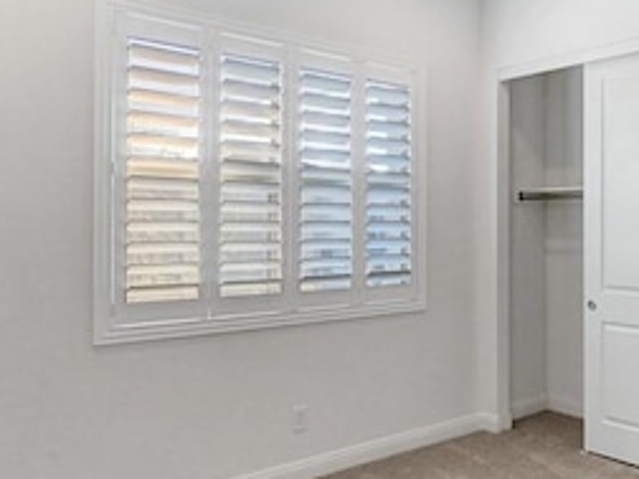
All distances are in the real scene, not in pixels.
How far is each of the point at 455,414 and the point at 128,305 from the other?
2055mm

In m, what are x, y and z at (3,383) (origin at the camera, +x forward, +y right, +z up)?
(3.07, -1.14, -0.55)

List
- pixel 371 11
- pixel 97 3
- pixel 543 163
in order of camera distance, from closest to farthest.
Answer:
1. pixel 97 3
2. pixel 371 11
3. pixel 543 163

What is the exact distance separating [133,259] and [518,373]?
263 cm

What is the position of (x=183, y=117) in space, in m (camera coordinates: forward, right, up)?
(3.41, -0.56, 0.55)

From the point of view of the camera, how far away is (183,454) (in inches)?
136

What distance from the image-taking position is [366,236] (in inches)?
155

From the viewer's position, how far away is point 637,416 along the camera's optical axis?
352 cm

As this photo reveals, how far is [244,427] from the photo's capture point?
3592mm

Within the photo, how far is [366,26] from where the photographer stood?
3932mm

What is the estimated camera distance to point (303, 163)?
3.71 metres

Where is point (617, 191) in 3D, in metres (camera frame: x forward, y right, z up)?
(3.60, 1.63, 0.26)

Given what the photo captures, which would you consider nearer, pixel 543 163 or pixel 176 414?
pixel 176 414

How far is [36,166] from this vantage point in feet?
10.3

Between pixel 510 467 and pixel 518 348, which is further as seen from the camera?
pixel 518 348

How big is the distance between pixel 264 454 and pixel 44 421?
1.00 m

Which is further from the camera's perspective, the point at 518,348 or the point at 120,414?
the point at 518,348

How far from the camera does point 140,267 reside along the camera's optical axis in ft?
10.9

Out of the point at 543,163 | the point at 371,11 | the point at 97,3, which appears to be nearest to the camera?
the point at 97,3

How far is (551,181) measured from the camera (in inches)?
184

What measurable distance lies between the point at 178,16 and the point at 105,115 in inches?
22.4

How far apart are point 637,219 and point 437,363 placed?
1.48 m

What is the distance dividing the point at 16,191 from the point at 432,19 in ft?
7.84
